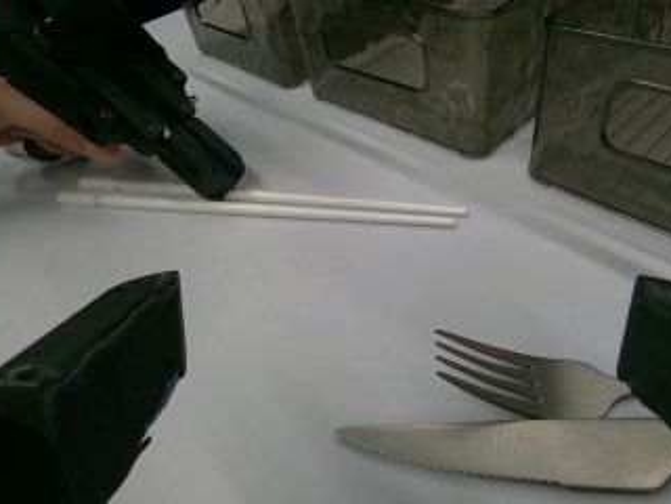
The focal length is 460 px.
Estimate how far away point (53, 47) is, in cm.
21.4
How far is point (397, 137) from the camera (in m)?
0.28
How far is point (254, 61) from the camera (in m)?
0.36
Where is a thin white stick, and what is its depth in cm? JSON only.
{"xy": [80, 198], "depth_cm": 28.8}
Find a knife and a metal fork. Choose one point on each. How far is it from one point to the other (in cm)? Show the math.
Knife: at (604, 454), depth ≈ 13.8 cm
Metal fork: at (548, 387), depth ≈ 15.6 cm
Difference in the image plane ≈ 1.8 cm
Depth difference = 15.6 - 13.8 = 1.8 cm
Straight-line distance = √(difference in the image plane² + depth difference²) = √(1.8² + 1.8²) = 2.5 cm
